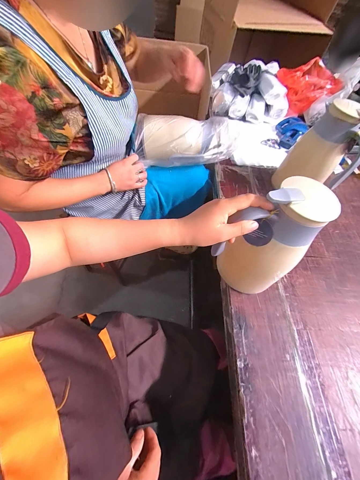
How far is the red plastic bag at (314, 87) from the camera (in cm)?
86.9
